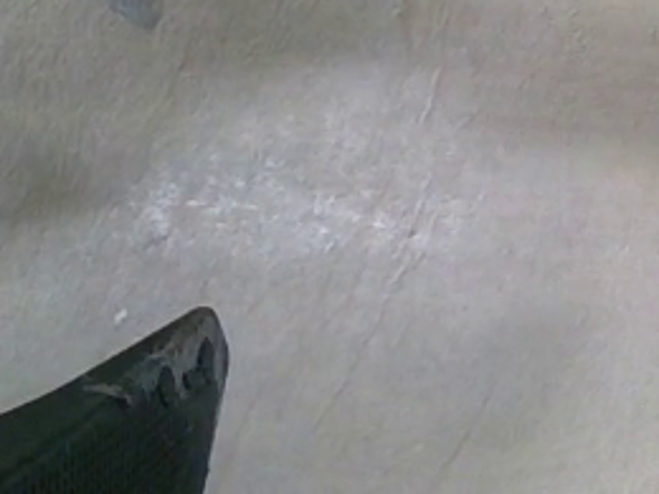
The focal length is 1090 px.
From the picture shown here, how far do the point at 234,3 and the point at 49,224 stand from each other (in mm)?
44

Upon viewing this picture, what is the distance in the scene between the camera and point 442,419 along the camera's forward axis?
8.72 inches

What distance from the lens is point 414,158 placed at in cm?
19.6

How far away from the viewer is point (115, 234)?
18.3cm

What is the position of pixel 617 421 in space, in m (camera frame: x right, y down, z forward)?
(0.065, 0.039, 0.241)

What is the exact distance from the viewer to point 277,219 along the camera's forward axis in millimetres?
191

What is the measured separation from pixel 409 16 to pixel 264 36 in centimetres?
2.5

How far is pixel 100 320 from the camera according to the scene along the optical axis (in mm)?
188

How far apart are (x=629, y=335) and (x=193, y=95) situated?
110 mm

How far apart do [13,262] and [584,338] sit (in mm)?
113

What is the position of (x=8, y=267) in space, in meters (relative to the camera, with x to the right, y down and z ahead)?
(-0.047, 0.003, 0.179)

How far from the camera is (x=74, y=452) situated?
10.8cm

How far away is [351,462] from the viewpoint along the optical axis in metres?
0.218

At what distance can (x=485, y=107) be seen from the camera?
19.7 centimetres

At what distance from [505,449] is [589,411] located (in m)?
0.021

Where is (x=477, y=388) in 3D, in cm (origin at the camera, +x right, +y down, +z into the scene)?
(3.1, 2.9, 22.2)

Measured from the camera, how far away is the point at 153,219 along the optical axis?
0.603ft
